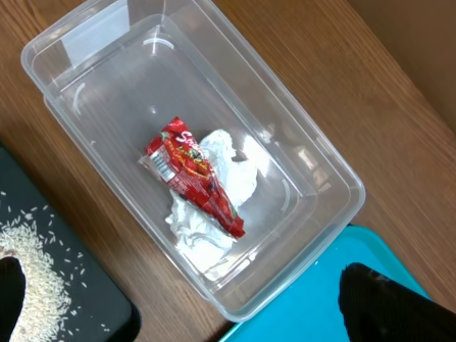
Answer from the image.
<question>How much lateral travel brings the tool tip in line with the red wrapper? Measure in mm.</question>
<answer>5 mm to the left.</answer>
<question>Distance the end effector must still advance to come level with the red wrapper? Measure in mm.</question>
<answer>Around 229 mm.</answer>
